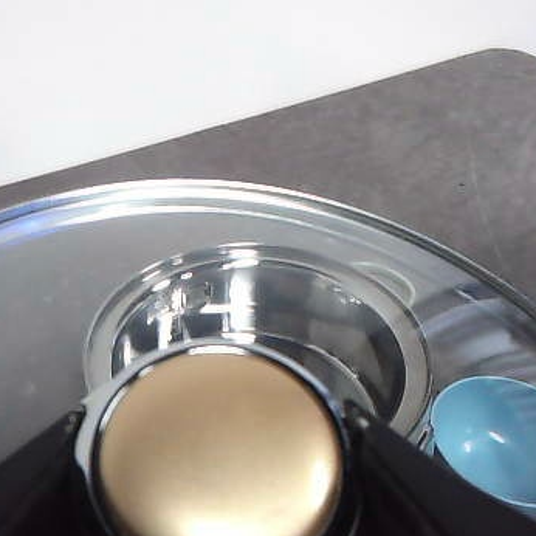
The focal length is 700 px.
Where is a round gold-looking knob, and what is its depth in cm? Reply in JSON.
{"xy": [220, 453], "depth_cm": 10.0}
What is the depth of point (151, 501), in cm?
9.6
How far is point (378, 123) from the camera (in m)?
0.99
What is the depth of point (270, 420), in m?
0.10
